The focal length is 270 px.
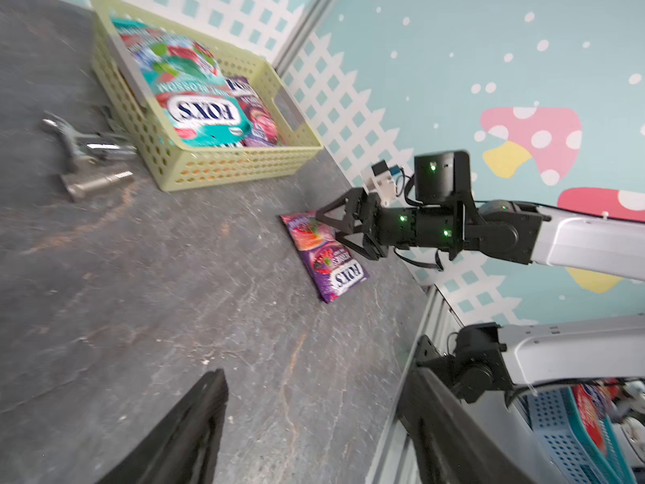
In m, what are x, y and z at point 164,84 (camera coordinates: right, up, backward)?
(-0.183, 0.171, -0.300)

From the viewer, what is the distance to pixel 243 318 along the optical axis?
12.32 inches

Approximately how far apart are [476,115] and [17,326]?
0.76 m

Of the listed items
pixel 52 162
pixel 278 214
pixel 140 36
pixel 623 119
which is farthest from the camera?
pixel 623 119

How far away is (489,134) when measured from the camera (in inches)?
23.50

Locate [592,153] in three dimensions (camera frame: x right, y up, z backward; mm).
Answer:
(508, 157, -526)

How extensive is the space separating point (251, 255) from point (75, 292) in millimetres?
184

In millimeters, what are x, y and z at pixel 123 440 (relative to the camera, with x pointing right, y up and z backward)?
(-148, -138, -199)

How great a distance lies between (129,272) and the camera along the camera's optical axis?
0.25m

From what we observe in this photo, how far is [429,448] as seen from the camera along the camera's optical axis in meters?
0.08

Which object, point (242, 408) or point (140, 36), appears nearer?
point (242, 408)

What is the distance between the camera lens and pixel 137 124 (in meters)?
0.30

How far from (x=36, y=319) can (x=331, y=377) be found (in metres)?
0.30

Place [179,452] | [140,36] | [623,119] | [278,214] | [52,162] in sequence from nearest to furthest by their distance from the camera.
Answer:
[179,452] → [52,162] → [140,36] → [278,214] → [623,119]

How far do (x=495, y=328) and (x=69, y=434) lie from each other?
0.51 metres

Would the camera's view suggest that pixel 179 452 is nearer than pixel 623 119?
Yes

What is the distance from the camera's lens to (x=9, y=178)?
0.22 metres

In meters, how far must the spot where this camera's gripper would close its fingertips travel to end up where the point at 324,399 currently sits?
0.27

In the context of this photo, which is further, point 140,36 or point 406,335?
point 406,335

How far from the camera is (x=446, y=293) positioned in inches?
29.00

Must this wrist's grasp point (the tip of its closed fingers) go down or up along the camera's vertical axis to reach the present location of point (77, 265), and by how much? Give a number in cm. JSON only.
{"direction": "up", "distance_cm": 2.9}

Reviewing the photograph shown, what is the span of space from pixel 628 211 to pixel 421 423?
2.291ft

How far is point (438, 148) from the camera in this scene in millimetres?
653

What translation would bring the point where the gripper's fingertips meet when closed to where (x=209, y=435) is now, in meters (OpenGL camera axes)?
(-0.031, -0.009, 0.012)

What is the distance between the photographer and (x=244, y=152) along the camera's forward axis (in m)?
0.35

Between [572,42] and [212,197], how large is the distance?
68.3 cm

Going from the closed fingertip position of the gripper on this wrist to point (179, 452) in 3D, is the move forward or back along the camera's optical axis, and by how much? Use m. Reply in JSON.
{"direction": "back", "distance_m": 0.031}
